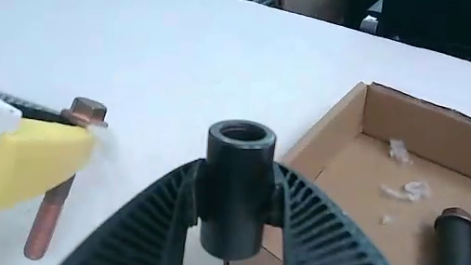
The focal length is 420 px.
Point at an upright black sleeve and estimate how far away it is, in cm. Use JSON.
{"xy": [239, 151], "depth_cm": 11.9}
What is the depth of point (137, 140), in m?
0.32
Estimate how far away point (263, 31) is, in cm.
48.1
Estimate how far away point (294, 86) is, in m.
0.39
